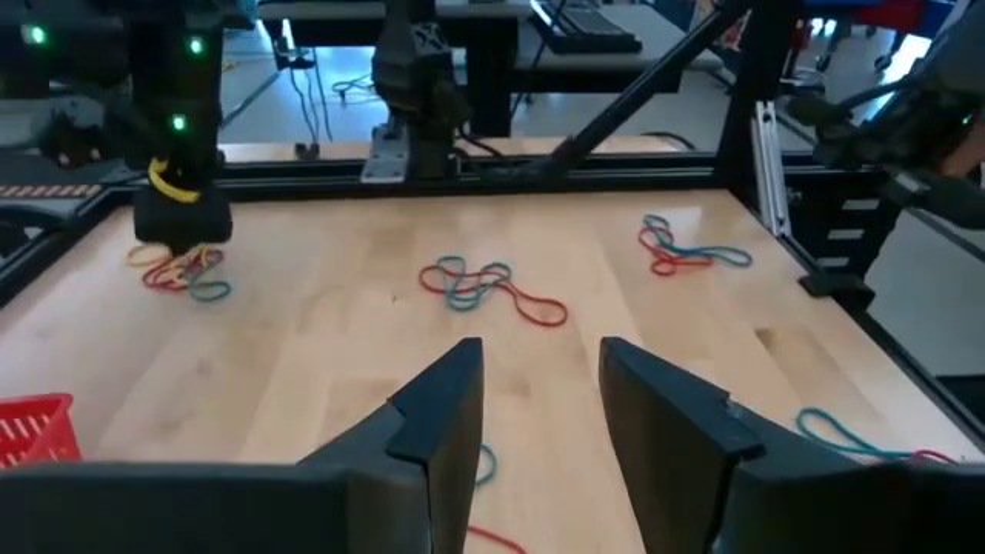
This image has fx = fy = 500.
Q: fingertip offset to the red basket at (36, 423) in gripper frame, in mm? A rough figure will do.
left by 271, down by 115, forward by 138
